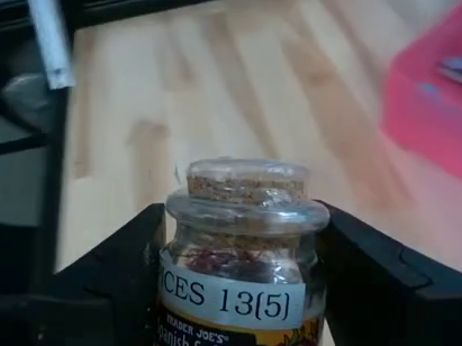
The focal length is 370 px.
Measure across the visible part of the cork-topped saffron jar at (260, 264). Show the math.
Actual span ~ 3.5 cm
Opposite edges: (159, 260), (321, 267)
Span in pixels = sqrt((321 - 159)**2 + (267 - 260)**2) = 162 px
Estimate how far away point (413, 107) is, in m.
0.273
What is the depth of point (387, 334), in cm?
6.5
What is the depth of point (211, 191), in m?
0.081
